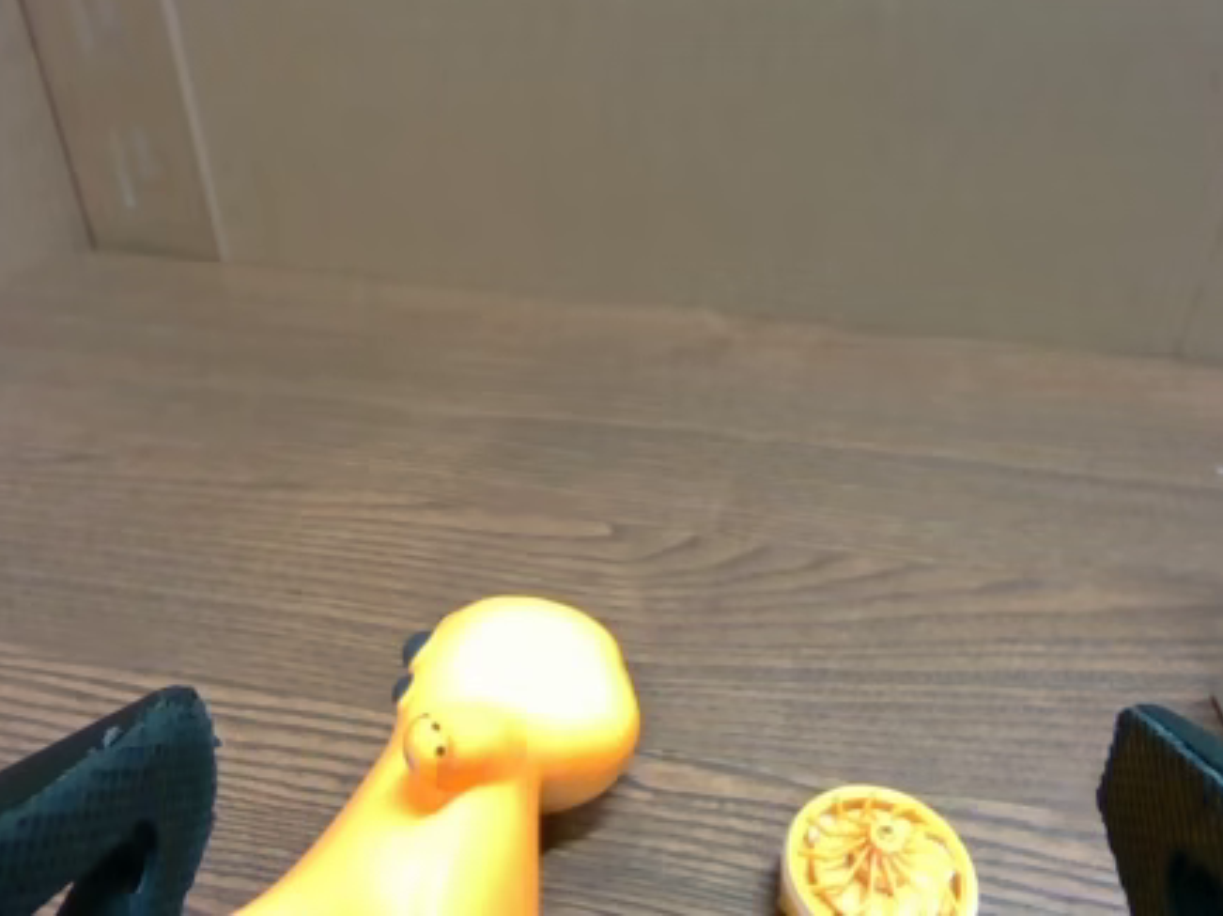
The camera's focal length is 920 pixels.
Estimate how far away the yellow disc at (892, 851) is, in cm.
24.9
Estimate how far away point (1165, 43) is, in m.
0.499
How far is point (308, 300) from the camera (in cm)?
61.5
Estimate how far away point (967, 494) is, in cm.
44.2
